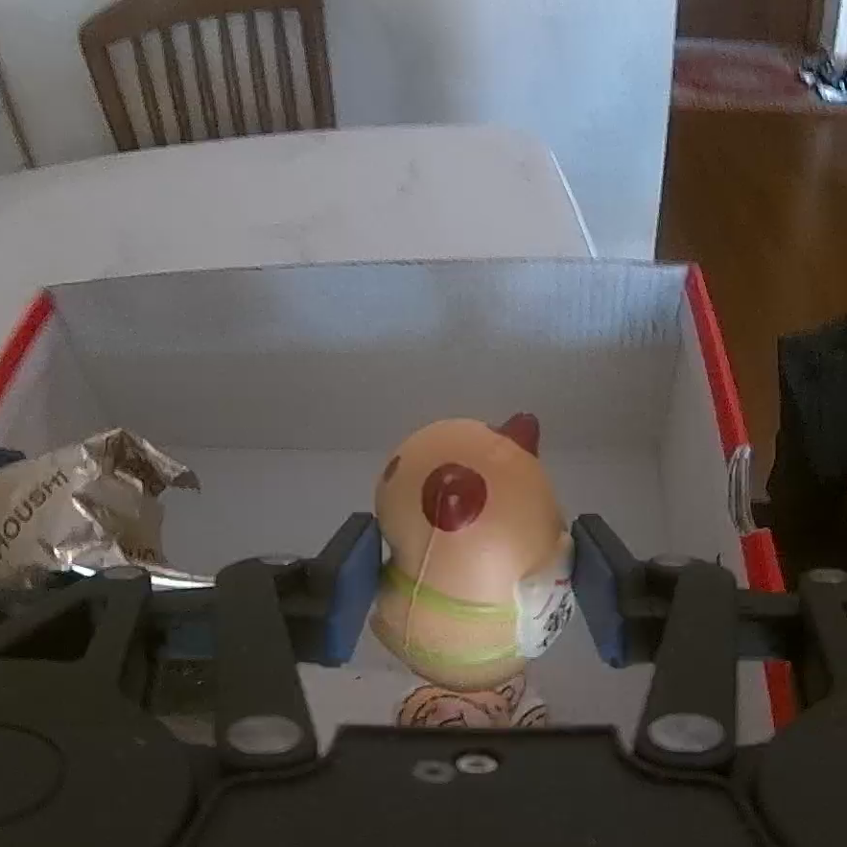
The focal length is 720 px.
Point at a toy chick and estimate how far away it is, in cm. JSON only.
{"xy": [466, 513], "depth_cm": 12.4}
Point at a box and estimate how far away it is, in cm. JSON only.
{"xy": [351, 360], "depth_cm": 30.0}
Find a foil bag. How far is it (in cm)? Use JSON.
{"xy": [44, 513], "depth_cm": 13.8}
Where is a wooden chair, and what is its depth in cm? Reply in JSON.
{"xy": [217, 53], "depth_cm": 113.1}
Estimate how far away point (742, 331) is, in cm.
150.2
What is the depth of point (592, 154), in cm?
132.9
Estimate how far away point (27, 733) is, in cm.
4.9
